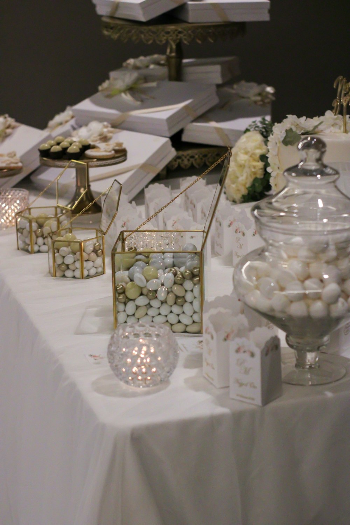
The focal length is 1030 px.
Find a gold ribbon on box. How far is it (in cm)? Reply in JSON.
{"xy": [153, 110], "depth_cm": 234.2}
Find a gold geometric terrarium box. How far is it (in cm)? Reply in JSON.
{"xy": [162, 274], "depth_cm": 152.6}
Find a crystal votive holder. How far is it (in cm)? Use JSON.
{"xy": [142, 354], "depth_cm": 139.9}
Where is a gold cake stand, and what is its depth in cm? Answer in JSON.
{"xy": [174, 63], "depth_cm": 251.2}
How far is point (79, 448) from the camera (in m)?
1.400
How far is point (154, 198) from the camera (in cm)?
196.5
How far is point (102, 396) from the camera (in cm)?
140.2
